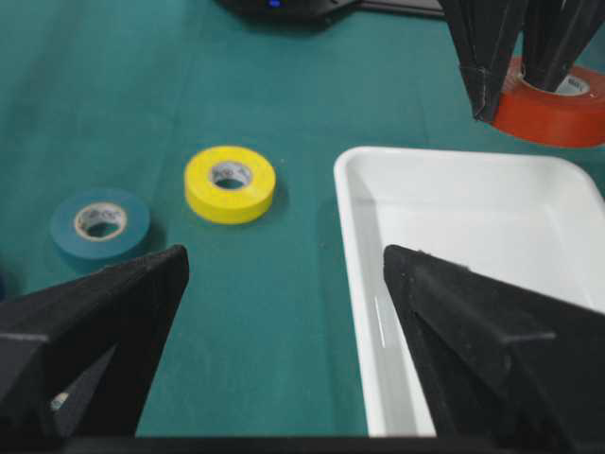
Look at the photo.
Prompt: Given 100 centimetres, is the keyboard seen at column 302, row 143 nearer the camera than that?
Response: Not in this picture

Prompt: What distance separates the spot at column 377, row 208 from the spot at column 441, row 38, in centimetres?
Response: 31.0 centimetres

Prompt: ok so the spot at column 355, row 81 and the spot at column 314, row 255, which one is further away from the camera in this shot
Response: The spot at column 355, row 81

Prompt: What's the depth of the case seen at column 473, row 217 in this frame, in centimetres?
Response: 52.4 centimetres

